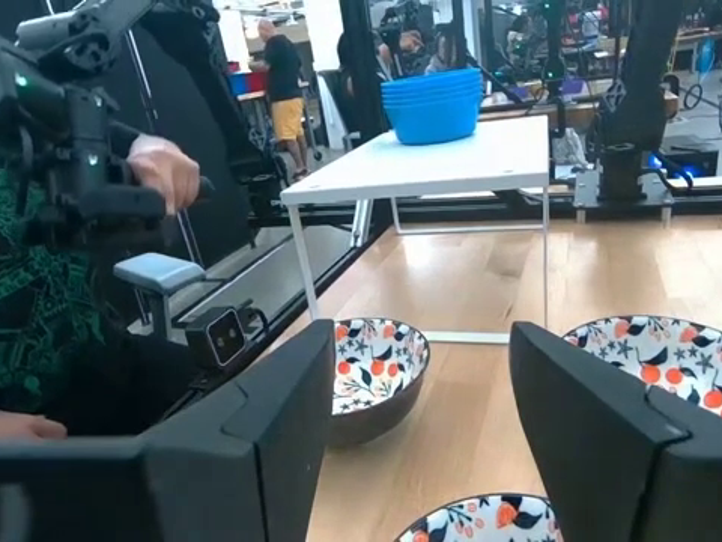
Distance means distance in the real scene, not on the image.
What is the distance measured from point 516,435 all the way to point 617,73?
0.48m

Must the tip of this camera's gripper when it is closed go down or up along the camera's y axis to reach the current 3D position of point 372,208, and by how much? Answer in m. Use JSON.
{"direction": "up", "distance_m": 0.125}

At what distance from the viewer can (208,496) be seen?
43 millimetres

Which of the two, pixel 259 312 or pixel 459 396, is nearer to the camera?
pixel 459 396

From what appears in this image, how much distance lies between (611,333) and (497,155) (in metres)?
0.20

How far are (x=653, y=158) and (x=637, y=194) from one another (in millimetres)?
58

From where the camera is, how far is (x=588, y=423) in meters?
0.07

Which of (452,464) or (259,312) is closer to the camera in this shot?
(452,464)

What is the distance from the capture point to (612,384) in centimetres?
7.3

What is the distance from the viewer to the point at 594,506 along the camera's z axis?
7.2cm

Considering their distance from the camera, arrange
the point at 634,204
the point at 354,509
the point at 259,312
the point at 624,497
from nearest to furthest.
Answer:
the point at 624,497 → the point at 354,509 → the point at 259,312 → the point at 634,204

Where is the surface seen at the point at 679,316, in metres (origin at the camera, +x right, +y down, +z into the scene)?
(0.301, 0.043, 0.444)

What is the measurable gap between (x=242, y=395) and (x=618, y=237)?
667 millimetres

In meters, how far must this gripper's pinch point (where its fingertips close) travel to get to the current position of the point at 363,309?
0.47

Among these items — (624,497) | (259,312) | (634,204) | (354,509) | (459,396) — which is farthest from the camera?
(634,204)

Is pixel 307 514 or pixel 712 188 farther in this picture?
pixel 712 188

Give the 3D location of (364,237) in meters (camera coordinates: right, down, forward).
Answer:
(0.007, -0.054, 0.777)

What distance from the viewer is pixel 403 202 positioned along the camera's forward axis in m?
0.86

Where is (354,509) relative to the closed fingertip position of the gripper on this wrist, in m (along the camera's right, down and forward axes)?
(-0.019, 0.131, 0.194)

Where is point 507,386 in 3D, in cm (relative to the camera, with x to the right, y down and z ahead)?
(11.9, 9.3, 38.9)

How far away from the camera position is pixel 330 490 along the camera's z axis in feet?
1.06

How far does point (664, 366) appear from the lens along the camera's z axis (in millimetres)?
325

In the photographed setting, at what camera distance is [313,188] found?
1.456 ft

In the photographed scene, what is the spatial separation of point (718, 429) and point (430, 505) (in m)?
0.26

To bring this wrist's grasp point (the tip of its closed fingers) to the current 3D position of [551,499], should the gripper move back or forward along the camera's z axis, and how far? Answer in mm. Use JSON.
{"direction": "back", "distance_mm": 23}

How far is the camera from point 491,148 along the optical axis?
0.49 metres

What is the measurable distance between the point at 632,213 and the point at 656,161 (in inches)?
3.51
